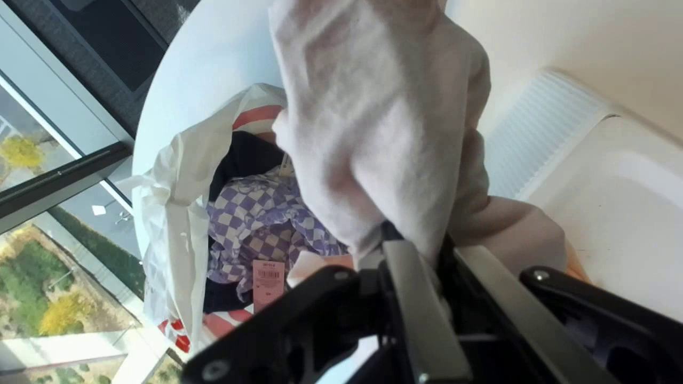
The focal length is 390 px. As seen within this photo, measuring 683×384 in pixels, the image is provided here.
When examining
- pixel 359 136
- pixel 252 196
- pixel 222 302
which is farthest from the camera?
pixel 222 302

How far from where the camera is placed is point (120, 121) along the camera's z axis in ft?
4.729

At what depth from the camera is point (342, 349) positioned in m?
0.119

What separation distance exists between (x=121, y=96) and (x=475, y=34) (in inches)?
53.05

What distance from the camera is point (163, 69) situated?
1.717 ft

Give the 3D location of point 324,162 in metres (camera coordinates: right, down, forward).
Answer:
(-0.008, -0.013, 0.154)

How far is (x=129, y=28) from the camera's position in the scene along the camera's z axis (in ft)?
4.214

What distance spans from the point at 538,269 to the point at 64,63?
1692 mm

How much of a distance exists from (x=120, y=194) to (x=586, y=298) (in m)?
1.726

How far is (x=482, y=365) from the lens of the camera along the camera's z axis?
86 mm

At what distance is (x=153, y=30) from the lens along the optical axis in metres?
1.276

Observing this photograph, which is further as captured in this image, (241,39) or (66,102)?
(66,102)

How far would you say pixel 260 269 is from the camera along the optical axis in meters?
0.519

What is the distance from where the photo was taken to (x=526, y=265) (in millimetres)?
151

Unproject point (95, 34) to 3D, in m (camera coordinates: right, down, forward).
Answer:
(-0.830, -0.533, 1.309)

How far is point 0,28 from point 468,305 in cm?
180.0

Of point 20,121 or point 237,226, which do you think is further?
point 20,121
